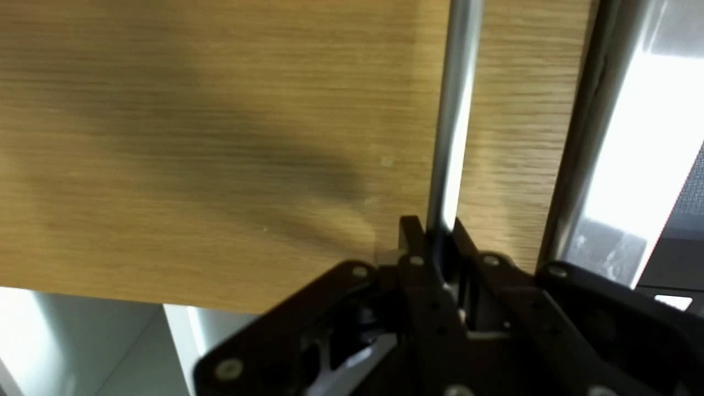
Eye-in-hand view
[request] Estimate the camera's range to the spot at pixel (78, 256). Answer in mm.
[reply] 210
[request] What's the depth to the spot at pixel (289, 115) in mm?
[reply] 170
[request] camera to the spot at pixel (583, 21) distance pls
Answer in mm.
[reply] 145
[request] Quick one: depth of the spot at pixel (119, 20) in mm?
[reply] 160
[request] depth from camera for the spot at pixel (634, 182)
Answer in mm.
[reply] 159
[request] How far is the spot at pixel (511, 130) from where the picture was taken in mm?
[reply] 164
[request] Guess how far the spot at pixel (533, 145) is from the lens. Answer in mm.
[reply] 165
